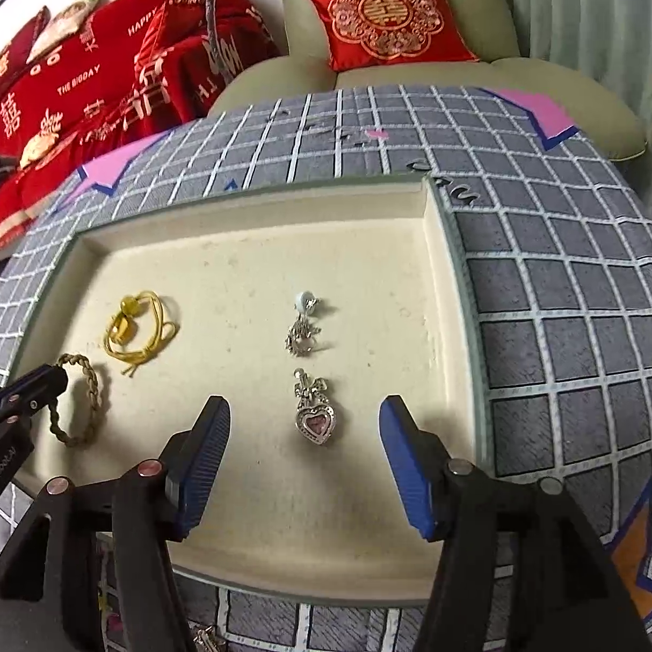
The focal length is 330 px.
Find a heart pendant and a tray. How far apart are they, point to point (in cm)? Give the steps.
Heart pendant: pixel (316, 420), depth ≈ 15.0 cm
Tray: pixel (301, 519), depth ≈ 12.9 cm
Offset across the image ≈ 4.3 cm
Depth offset = 15.0 - 12.9 = 2.1 cm
Straight-line distance = √(offset across the image² + depth offset²) = √(4.3² + 2.1²) = 4.8 cm
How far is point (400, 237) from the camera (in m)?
0.198
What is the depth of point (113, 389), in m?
0.184
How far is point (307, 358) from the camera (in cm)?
16.9
